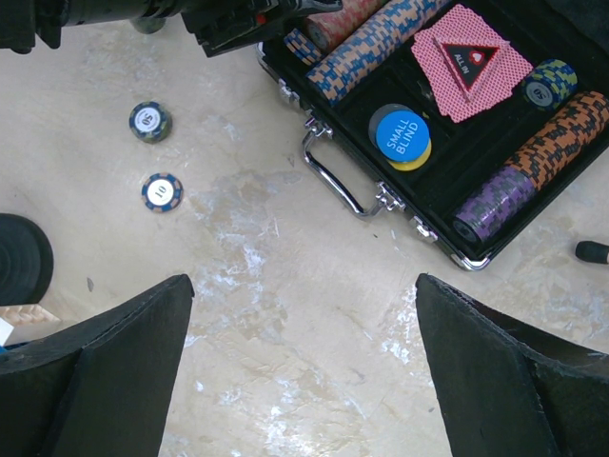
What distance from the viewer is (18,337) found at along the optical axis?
0.36 m

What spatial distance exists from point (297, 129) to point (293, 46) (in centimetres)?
7.8

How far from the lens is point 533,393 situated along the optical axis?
0.07 meters

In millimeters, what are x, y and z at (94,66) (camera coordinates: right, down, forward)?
(-227, -175, 447)

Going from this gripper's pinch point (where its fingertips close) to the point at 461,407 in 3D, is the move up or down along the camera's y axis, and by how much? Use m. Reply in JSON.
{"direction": "down", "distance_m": 0.018}

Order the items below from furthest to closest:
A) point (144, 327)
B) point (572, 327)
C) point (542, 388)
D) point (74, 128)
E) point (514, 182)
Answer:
point (74, 128) > point (572, 327) > point (514, 182) > point (144, 327) > point (542, 388)

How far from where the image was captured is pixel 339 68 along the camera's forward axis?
380 millimetres

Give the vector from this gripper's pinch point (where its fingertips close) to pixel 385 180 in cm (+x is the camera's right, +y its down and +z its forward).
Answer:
(7.5, -7.1, 22.5)

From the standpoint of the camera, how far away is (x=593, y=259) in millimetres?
370

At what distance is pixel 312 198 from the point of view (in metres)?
0.41

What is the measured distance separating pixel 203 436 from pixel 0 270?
255 mm

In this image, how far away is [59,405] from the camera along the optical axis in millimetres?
68

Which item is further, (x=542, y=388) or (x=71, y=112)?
(x=71, y=112)

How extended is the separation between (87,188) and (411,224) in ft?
1.08

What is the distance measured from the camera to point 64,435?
69mm

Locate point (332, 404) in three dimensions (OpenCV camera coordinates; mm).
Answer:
(26, 164, 384)

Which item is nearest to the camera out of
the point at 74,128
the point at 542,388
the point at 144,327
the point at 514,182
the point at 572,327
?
the point at 542,388

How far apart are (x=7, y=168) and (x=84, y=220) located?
0.11m

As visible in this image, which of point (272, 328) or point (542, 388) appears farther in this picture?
point (272, 328)

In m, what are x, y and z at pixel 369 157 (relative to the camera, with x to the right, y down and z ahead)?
(0.059, -0.064, 0.375)

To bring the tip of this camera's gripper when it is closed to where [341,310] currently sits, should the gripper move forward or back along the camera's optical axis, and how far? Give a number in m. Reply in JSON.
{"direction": "forward", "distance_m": 0.248}

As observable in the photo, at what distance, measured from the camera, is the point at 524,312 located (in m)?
0.39

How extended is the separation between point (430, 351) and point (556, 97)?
0.34 meters

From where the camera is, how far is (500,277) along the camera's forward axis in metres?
0.39

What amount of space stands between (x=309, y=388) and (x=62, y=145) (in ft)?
1.17

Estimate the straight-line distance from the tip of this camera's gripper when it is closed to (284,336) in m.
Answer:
0.26
